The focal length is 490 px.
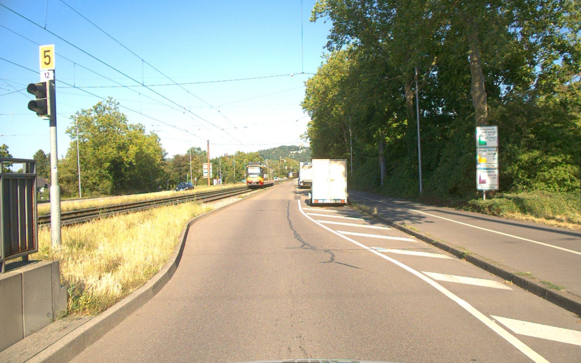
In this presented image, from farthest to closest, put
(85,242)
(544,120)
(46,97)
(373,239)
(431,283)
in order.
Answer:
(544,120) → (373,239) → (85,242) → (46,97) → (431,283)

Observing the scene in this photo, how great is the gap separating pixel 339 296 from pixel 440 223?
917 centimetres

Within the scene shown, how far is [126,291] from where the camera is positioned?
6.00 meters

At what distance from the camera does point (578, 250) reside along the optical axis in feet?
29.1

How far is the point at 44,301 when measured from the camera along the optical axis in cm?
456

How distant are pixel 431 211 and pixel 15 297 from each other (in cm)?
1672

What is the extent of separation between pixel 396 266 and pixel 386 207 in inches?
558

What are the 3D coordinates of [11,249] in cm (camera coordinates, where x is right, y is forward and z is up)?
(-249, 428, -59)

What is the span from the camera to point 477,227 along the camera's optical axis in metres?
13.4

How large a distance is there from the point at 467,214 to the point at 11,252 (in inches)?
617

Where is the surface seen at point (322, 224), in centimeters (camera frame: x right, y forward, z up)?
(94, 1662, -150)

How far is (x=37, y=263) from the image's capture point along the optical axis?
4.61 meters

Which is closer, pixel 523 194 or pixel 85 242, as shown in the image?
pixel 85 242

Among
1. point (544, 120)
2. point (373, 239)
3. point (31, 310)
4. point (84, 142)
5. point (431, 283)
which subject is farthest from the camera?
point (84, 142)

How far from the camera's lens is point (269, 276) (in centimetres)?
772

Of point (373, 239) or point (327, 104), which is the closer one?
point (373, 239)

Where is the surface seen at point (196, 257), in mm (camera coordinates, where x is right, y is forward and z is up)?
(-1941, 9633, -1477)

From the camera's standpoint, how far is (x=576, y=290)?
240 inches

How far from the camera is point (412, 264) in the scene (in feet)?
28.7

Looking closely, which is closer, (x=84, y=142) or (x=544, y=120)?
(x=544, y=120)

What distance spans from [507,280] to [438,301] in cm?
192

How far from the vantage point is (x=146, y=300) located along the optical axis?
19.7 feet

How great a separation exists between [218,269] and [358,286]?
2566 mm
